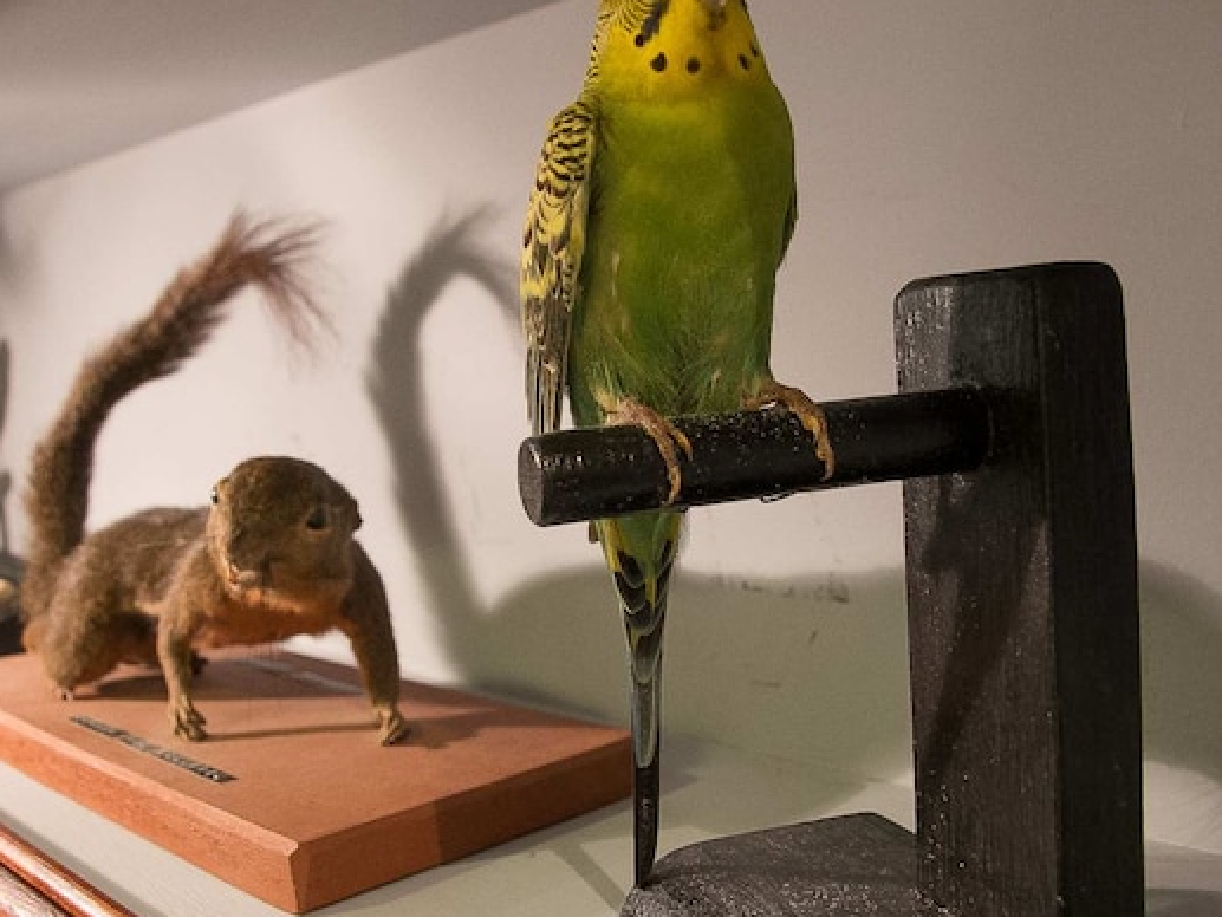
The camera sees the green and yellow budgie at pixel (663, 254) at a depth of 326 mm.
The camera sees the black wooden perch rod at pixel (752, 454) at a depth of 275 mm.
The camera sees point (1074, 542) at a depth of 272 mm.
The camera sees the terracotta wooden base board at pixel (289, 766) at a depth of 426 mm.
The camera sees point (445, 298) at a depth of 563 mm.
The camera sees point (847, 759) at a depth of 435 mm.
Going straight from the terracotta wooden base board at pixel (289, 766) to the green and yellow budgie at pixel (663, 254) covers 200 mm.
